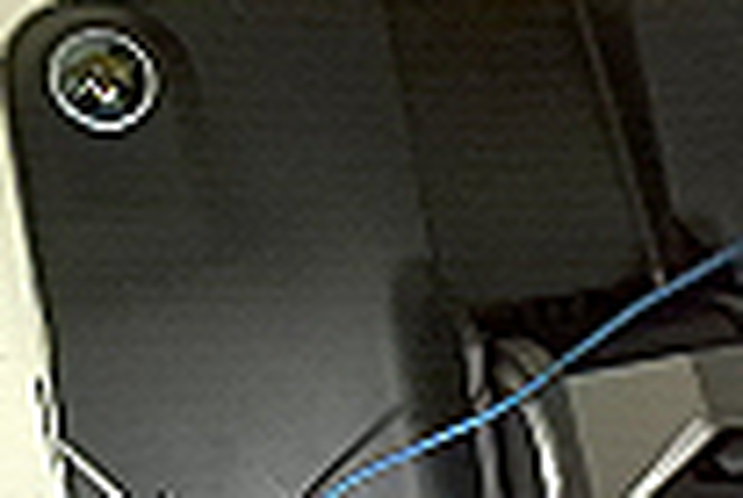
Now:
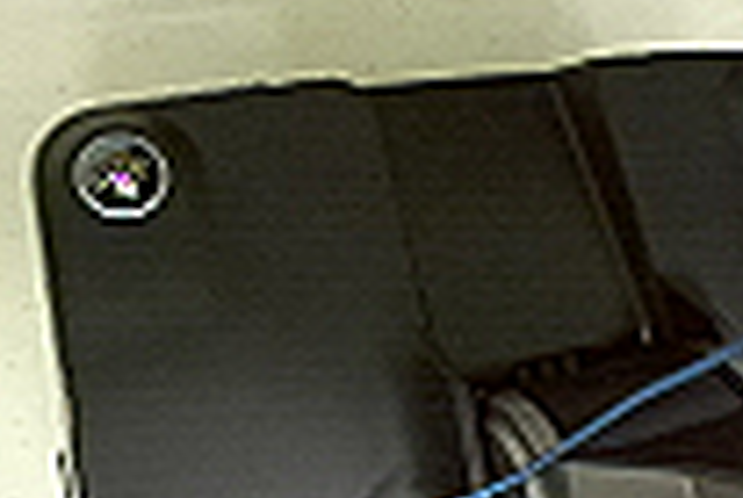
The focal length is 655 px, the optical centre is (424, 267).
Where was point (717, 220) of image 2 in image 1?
[742, 160]
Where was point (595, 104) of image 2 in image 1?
[623, 25]
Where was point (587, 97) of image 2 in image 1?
[614, 17]
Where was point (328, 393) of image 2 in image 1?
[326, 327]
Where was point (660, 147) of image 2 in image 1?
[689, 78]
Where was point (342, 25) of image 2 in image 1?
out of view
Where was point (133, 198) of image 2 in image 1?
[113, 106]
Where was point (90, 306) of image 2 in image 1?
[67, 223]
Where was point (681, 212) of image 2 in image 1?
[706, 150]
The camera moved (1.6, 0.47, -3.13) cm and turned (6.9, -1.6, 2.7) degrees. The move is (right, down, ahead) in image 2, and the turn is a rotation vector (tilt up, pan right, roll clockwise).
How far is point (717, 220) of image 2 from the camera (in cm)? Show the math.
In image 1: (742, 160)
Lens distortion: small
Corrected for the turn = (742, 160) rotated by (-6.9, 1.6, -2.7) degrees = (757, 224)
Shift in x = 757 - 717 = 40 px
Pixels from centre = 757 - 424 = 333 px
Depth = (focal length · move right - pixels from centre · move ahead) / shift = (655 · 1.6 - 333 · (-3.13)) / 40 = (1048 - (-1042.29)) / 40 = 2090.29 / 40 = 52.3 cm
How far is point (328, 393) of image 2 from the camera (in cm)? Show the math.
In image 1: (326, 327)
Lens distortion: small
Corrected for the turn = (326, 327) rotated by (-6.9, 1.6, -2.7) degrees = (348, 412)
Shift in x = 348 - 328 = 20 px
Pixels from centre = 348 - 424 = -76 px
Depth = (focal length · move right - pixels from centre · move ahead) / shift = (655 · 1.6 - (-76) · (-3.13)) / 20 = (1048 - 237.88) / 20 = 810.12 / 20 = 40.5 cm
